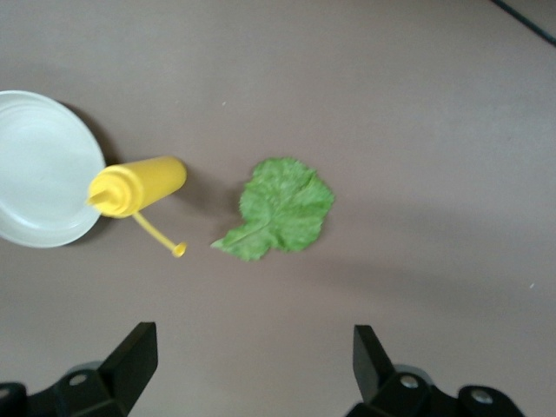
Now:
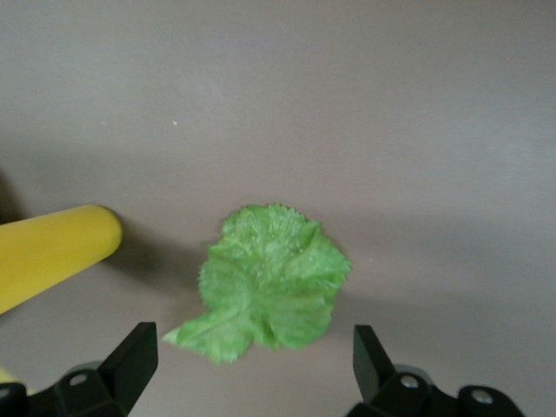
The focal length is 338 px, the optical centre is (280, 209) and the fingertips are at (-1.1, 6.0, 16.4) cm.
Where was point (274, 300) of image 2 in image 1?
[285, 219]
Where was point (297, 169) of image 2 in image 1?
[302, 135]
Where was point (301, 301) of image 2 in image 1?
[302, 219]
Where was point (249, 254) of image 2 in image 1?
[270, 190]
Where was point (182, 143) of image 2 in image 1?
[228, 116]
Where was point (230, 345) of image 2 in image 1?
[256, 249]
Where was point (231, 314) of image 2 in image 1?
[257, 228]
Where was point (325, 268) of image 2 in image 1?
[318, 198]
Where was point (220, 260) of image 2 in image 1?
[251, 192]
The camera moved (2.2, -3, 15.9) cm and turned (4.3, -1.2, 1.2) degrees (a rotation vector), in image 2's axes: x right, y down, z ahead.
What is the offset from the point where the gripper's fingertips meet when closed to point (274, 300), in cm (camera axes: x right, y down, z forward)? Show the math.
Same point in image 1: (285, 219)
Lens distortion: small
With the camera's turn undone = (285, 219) rotated by (-4.3, 1.2, -1.2) degrees = (293, 244)
Shift in y = 244 - 300 = -56 px
Pixels from centre = 244 - 209 = 35 px
Depth = (focal length * move down - pixels from centre * move ahead) / shift = (338 * (-3) - 35 * 15.9) / (-56) = (-1014 - 556.5) / (-56) = -1570.5 / (-56) = 28.0 cm
Right of the camera = (x - centre x) * depth / focal length = (274 - 280) * 28.0 / 338 = -0.5 cm
Down from the camera = (y - centre y) * depth / focal length = (300 - 209) * 28.0 / 338 = 7.5 cm
Offset = (right, down, depth) - fingertips = (-0.5, 7.5, 28.0) - (-1.1, 6.0, 16.4) = (0.6, 1.5, 11.6) cm
Between the fingers? no
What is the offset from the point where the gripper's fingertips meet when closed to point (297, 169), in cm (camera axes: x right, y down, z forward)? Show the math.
Same point in image 1: (302, 135)
Lens distortion: small
With the camera's turn undone = (302, 135) rotated by (-4.3, 1.2, -1.2) degrees = (308, 161)
Shift in x = 308 - 297 = 11 px
Pixels from centre = 308 - 280 = 28 px
Depth = (focal length * move right - pixels from centre * move ahead) / shift = (338 * 2.2 - 28 * 15.9) / 11 = (743.6 - 445.2) / 11 = 298.4 / 11 = 27.1 cm
Right of the camera = (x - centre x) * depth / focal length = (297 - 280) * 27.1 / 338 = 1.4 cm
Down from the camera = (y - centre y) * depth / focal length = (169 - 209) * 27.1 / 338 = -3.2 cm
Offset = (right, down, depth) - fingertips = (1.4, -3.2, 27.1) - (-1.1, 6.0, 16.4) = (2.5, -9.2, 10.7) cm
Between the fingers? no
